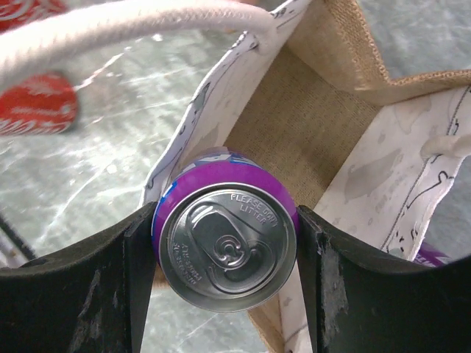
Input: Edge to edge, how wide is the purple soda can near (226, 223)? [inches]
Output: 2.4
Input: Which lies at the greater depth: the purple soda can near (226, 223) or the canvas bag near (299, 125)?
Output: canvas bag
